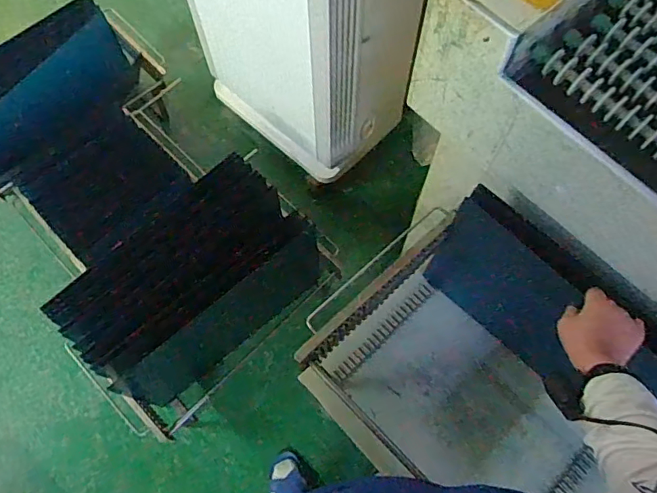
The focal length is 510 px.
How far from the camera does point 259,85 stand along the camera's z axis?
162.1cm

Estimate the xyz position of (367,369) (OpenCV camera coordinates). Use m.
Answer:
(0.079, 0.249, 1.038)

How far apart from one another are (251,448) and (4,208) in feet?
3.776

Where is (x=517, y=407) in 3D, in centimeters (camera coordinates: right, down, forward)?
(37.4, 31.8, 101.3)

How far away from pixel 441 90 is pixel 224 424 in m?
1.097

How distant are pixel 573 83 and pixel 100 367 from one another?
120.8 cm

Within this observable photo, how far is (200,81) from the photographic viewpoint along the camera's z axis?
2.027 meters

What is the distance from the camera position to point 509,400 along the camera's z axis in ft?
3.346

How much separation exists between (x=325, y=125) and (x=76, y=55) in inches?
38.49

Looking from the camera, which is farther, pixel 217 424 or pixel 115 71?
pixel 115 71

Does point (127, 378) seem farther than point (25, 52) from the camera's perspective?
No

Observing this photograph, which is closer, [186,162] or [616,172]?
[616,172]

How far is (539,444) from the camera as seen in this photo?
3.229 feet

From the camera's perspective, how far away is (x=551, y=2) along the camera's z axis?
2.259 feet

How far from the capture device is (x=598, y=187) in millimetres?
690

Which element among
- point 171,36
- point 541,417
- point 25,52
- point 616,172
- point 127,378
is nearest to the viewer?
point 616,172

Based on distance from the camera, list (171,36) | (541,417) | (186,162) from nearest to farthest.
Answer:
1. (541,417)
2. (186,162)
3. (171,36)

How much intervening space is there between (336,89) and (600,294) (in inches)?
34.69

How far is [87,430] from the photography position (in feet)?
4.849

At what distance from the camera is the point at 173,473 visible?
1438 mm

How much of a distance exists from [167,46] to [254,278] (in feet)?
4.208

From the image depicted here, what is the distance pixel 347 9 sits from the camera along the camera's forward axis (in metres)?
1.109

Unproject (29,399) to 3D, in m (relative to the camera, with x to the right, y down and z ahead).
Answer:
(-0.894, 0.457, 1.529)
